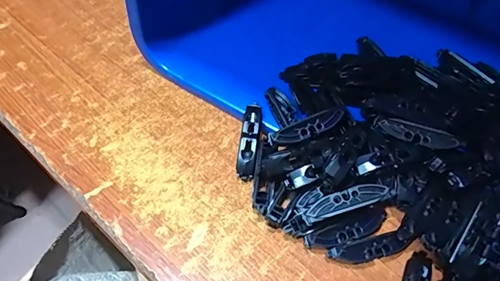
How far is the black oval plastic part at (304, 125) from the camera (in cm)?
36.4
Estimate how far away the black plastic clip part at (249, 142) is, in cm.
38.2
